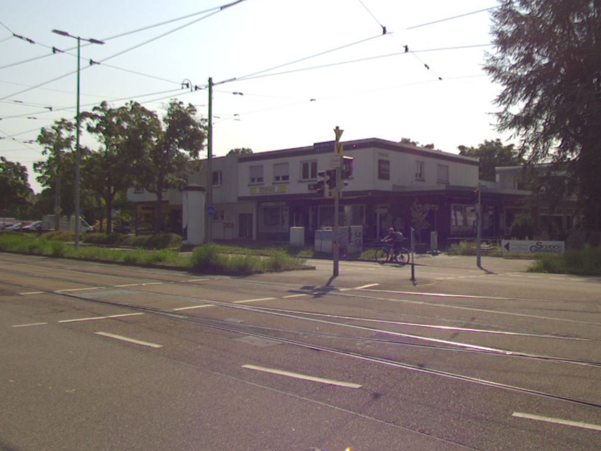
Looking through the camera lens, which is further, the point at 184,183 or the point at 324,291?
the point at 184,183

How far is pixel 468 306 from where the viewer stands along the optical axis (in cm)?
1095

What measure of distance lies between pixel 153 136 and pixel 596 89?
30.1 meters

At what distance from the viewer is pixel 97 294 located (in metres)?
13.2

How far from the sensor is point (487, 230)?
38.0 metres

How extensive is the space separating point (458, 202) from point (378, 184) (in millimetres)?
5779

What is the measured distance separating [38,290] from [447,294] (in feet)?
32.6

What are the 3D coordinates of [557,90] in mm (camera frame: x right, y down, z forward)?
(14277, -7291, 29611)

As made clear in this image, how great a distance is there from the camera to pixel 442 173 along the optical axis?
41227 mm

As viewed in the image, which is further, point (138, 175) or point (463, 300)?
point (138, 175)

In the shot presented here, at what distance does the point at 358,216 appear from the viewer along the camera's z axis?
44.8 m

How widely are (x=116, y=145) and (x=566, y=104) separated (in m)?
30.9

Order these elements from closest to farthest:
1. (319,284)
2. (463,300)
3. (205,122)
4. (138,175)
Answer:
(463,300)
(319,284)
(205,122)
(138,175)

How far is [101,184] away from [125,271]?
82.1 feet

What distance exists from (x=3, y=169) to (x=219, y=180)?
35.3 metres

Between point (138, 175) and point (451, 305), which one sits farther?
point (138, 175)

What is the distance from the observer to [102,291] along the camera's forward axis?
13962 millimetres

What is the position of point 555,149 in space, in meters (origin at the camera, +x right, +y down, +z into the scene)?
(18.09, -5.18, 37.94)

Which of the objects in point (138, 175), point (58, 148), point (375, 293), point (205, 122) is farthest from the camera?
point (58, 148)

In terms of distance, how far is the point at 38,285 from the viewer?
15271mm

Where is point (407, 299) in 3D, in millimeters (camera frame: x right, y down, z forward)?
(2347, 1570, 12032)

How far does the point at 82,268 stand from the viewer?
21241mm

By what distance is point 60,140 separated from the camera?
1899 inches
